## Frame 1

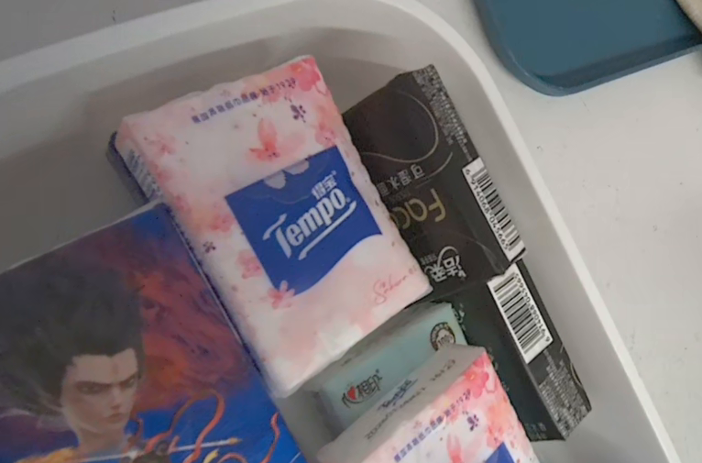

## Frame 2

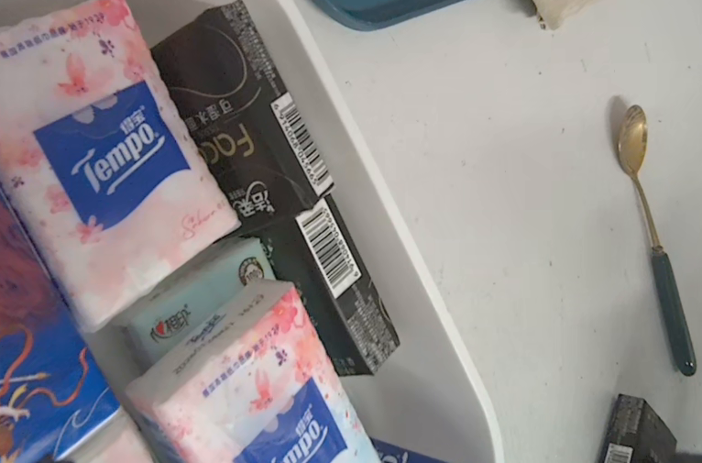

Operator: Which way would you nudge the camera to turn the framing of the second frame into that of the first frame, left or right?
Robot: Left
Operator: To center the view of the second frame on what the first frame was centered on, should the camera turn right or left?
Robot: Left
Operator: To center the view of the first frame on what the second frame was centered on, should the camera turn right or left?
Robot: Right
